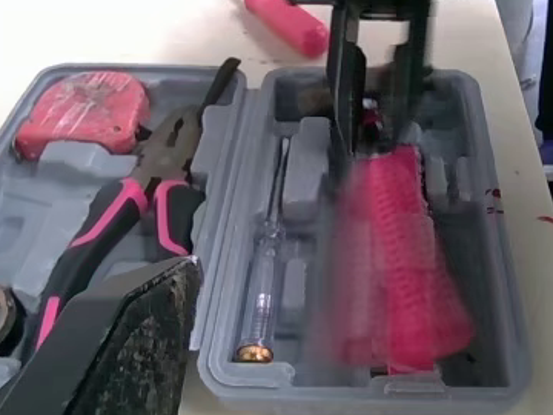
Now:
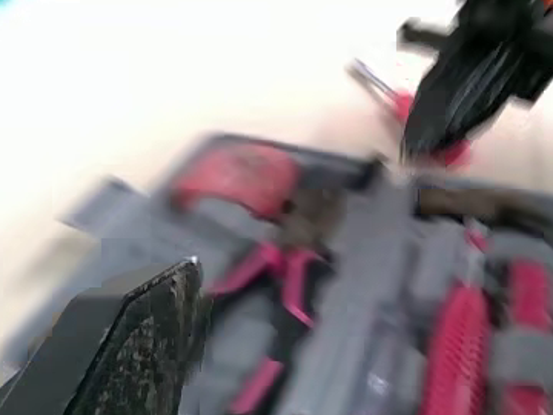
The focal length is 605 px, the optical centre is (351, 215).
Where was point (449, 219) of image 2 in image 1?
[317, 117]
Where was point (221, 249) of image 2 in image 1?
[81, 195]
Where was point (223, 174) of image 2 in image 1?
[68, 113]
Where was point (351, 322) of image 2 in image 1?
[226, 243]
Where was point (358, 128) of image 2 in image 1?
[208, 27]
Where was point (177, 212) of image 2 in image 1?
[24, 165]
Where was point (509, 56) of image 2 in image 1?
moved
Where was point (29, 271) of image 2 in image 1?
out of view
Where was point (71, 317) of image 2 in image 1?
on the gripper
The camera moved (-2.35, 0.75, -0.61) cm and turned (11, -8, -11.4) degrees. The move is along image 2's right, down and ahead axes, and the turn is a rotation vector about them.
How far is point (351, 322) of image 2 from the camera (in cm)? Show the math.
Match in image 1: (226, 243)
Lens distortion: small
Corrected for the turn = (226, 243) rotated by (-11, 8, 11.4) degrees = (295, 342)
Shift in x = 295 - 351 = -56 px
Pixels from centre = 295 - 351 = -56 px
Depth = (focal length * move right - pixels from centre * move ahead) / shift = (605 * (-2.35) - (-56) * (-0.61)) / (-56) = (-1421.75 - 34.16) / (-56) = -1455.91 / (-56) = 26.0 cm
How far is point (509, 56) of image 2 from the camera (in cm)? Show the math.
Match in image 1: it moved, so can't triangulate
Depth ≈ 25.2 cm
